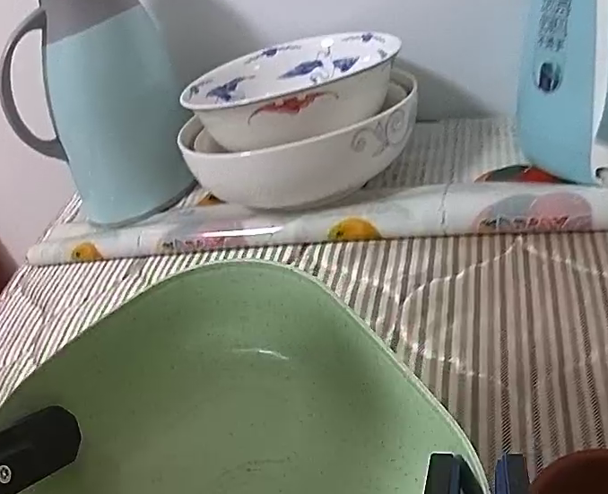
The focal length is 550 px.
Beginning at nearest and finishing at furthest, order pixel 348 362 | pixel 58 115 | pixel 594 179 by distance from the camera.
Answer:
1. pixel 348 362
2. pixel 594 179
3. pixel 58 115

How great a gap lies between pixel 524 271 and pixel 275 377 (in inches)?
8.83

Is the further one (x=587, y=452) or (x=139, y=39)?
(x=139, y=39)

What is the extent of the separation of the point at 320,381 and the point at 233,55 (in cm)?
46.1

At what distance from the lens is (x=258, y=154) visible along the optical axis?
0.370 m

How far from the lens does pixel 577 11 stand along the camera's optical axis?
1.040 feet

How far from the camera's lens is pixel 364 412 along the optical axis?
14.4cm

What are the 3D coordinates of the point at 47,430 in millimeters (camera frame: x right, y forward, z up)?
(-87, 158, -53)

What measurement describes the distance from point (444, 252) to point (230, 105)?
18.2 centimetres

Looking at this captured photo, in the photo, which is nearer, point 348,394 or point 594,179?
point 348,394

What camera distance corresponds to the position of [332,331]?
154 millimetres

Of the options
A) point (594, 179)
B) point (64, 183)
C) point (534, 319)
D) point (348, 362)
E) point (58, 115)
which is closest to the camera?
point (348, 362)

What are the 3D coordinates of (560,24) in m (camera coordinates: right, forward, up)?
(0.165, 0.335, 0.162)

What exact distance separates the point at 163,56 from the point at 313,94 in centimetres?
20.0

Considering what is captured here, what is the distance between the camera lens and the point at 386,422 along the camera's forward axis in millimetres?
137

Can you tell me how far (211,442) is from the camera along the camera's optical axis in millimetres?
163

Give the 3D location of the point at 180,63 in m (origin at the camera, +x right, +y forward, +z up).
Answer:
(-0.141, 0.562, 0.195)

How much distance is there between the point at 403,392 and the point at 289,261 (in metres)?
0.279

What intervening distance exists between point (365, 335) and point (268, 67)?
0.421 meters

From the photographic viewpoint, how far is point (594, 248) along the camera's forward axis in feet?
1.097

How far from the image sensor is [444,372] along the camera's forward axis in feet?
0.956

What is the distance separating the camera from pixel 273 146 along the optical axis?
1.288 feet

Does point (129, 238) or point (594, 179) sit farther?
point (129, 238)
